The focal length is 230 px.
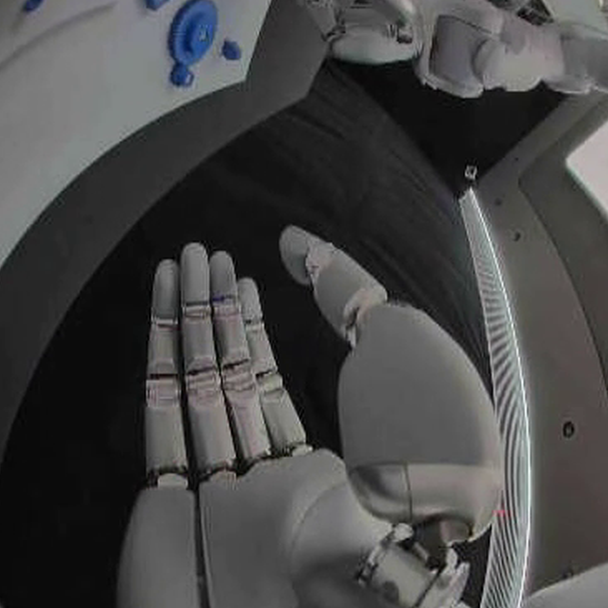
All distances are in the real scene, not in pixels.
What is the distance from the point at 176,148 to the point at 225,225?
428 mm

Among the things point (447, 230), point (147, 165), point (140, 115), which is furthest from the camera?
point (447, 230)

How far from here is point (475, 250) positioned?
6.295 feet

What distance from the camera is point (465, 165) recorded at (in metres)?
2.449

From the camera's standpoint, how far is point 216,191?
718 mm

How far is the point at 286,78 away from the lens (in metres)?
0.450

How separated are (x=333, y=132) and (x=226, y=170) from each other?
857mm

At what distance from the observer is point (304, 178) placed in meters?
0.966

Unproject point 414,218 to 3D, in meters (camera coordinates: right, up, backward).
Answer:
(0.755, 0.483, -1.398)

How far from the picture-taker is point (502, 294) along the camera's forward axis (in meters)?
1.468

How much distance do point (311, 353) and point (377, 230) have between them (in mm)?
705

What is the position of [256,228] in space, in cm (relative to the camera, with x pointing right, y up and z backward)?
(-16.1, 20.7, -74.3)

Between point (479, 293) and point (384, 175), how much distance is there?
1193 millimetres

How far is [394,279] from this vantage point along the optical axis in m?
1.009

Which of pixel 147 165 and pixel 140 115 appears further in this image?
pixel 147 165

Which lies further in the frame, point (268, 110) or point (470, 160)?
point (470, 160)

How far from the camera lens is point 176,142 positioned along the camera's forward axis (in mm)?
258

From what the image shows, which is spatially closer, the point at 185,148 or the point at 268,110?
the point at 185,148

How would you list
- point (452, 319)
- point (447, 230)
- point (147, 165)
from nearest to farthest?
1. point (147, 165)
2. point (452, 319)
3. point (447, 230)

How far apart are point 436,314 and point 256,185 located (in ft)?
3.338

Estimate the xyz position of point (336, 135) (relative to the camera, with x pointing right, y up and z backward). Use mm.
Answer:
(201, 878, -1301)

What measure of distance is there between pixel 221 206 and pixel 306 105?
1.028 m

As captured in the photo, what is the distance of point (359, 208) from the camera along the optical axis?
42.89 inches
